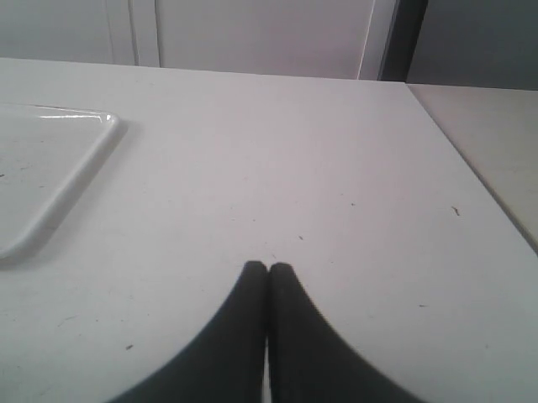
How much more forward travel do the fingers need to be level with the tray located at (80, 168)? about 31.8 cm
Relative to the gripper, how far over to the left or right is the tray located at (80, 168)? 19.3 cm to the left
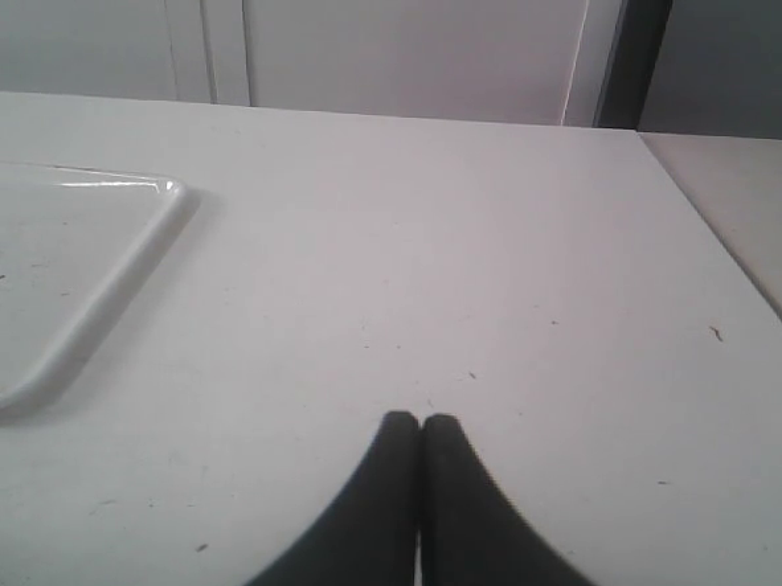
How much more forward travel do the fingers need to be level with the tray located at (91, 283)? about 30.1 cm
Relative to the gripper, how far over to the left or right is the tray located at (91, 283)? 20.9 cm to the left
